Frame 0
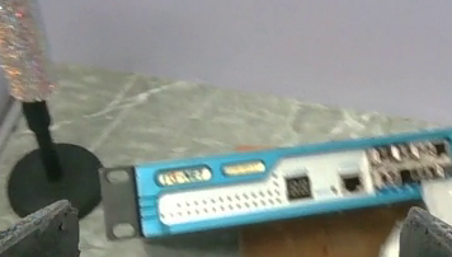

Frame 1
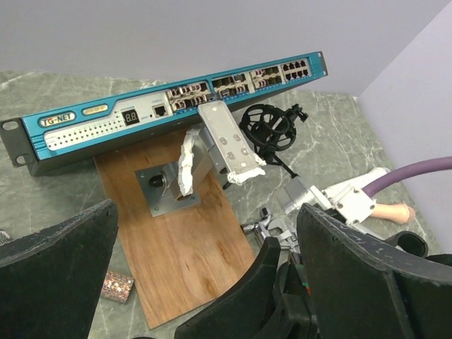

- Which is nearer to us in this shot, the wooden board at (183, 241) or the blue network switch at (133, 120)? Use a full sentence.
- Of the wooden board at (183, 241) and the blue network switch at (133, 120), the shallower in depth is the blue network switch.
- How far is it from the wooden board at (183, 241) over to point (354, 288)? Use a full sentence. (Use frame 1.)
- Between the wooden board at (183, 241) and point (354, 288), the distance is 48.0 centimetres.
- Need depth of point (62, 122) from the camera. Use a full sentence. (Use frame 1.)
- From where the picture was taken, point (62, 122) is about 28.8 centimetres away.
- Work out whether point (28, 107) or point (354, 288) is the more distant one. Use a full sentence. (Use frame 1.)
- When point (28, 107) and point (354, 288) are compared by camera distance, the farther is point (28, 107).
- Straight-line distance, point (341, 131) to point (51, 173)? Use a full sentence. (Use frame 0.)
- Measured in 3D, the distance from point (341, 131) to point (51, 173) is 37.1 centimetres.
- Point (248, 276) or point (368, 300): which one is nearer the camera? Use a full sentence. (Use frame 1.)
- Of point (368, 300) and point (248, 276), the one nearer the lens is point (368, 300).
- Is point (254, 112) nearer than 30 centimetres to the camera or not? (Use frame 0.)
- No.
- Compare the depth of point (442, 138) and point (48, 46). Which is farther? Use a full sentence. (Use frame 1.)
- Looking at point (442, 138) and point (48, 46), the one further back is point (442, 138).
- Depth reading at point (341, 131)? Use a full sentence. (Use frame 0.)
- From the lens, point (341, 131) is about 73.7 centimetres away.
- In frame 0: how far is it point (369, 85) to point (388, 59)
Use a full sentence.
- A string stretched from point (369, 85) to point (388, 59) would measure 5.2 centimetres.
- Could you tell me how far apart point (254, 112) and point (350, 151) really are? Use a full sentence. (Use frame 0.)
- The distance separating point (254, 112) and point (350, 151) is roughly 40.1 centimetres.
